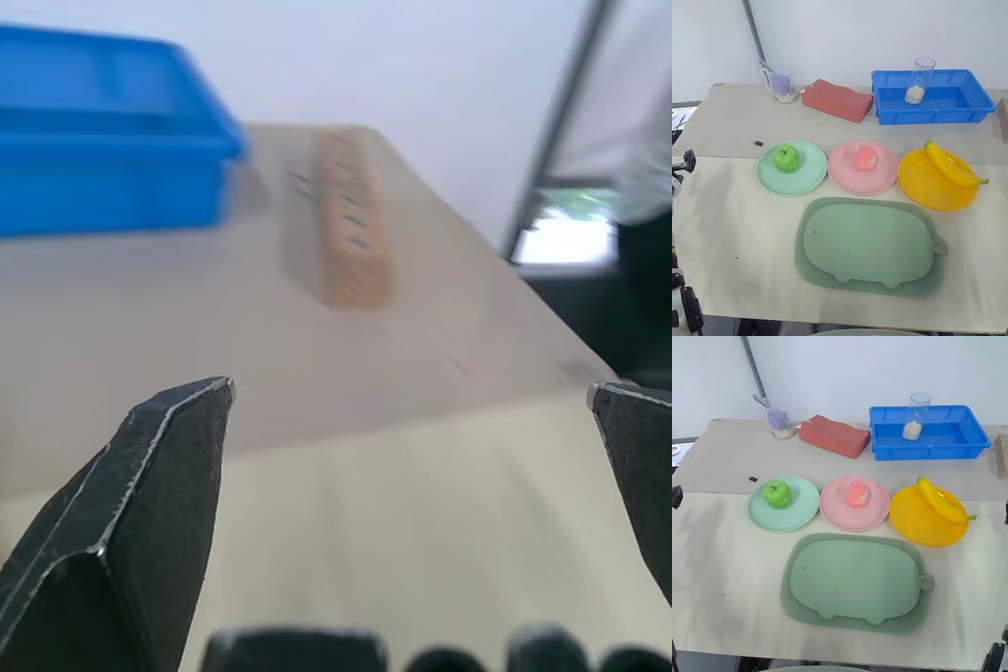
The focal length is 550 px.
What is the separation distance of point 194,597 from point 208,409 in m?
0.027

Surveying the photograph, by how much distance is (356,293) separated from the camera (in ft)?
1.050

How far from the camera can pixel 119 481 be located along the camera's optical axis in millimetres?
65

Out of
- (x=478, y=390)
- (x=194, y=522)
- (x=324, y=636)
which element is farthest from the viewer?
(x=478, y=390)

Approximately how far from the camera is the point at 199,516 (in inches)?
3.20

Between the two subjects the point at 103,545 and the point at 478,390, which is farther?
the point at 478,390

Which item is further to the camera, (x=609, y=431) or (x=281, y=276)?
(x=281, y=276)

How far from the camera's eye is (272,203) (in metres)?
0.419

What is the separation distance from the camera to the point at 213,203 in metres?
0.359

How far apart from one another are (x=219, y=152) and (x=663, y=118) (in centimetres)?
78.8

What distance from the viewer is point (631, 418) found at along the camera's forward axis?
86mm

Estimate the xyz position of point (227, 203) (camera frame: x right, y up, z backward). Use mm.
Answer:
(-78, 97, -408)

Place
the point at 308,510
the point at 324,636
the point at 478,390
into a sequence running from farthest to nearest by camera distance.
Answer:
the point at 478,390, the point at 308,510, the point at 324,636

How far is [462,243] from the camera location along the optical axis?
412 mm

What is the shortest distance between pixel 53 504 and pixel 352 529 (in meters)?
0.155

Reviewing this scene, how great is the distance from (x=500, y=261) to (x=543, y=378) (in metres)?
0.132

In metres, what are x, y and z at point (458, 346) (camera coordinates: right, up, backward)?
(0.070, -0.006, -0.311)

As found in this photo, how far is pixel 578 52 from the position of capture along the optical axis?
886 mm

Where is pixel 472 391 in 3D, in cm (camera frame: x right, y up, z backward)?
(7.0, -2.8, -28.0)

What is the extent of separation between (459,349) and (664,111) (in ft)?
2.486

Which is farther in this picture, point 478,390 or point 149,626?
point 478,390

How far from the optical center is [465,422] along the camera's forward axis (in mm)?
260

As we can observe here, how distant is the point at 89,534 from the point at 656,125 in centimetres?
99.4
